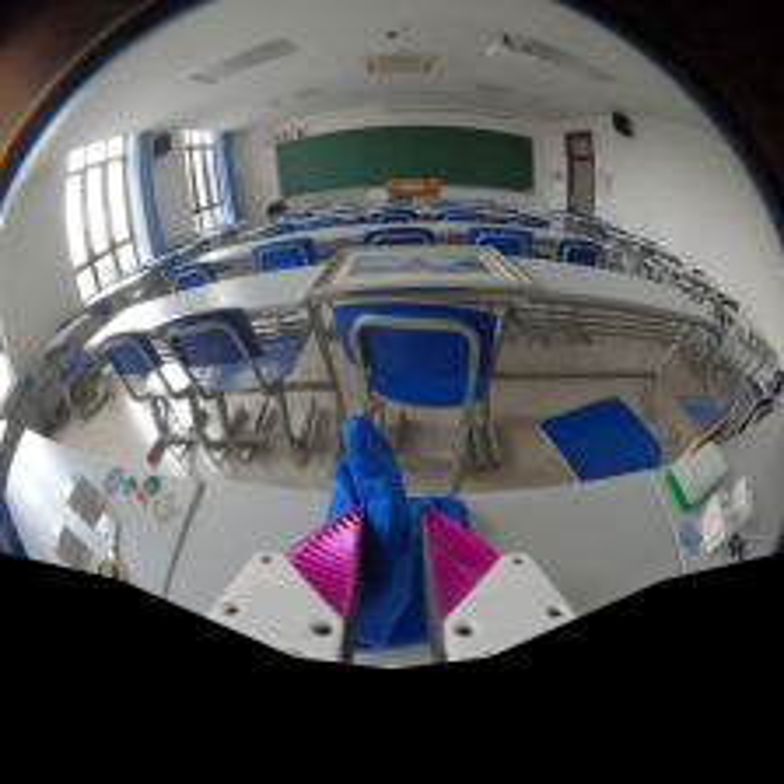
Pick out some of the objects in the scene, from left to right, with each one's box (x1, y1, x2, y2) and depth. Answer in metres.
1. colorful sticker: [154, 494, 178, 522]; 0.306 m
2. blue chair: [158, 308, 322, 466]; 0.861 m
3. blue chair: [172, 262, 217, 290]; 1.494 m
4. blue curtain: [217, 133, 242, 224]; 4.309 m
5. blue chair: [252, 238, 315, 273]; 1.581 m
6. green chalkboard: [276, 126, 536, 196]; 4.795 m
7. blue chair: [332, 301, 500, 494]; 0.741 m
8. blue chair: [364, 228, 434, 245]; 1.439 m
9. wooden podium: [385, 178, 441, 200]; 4.263 m
10. blue chair: [469, 228, 532, 256]; 1.471 m
11. blue chair: [556, 238, 602, 266]; 1.426 m

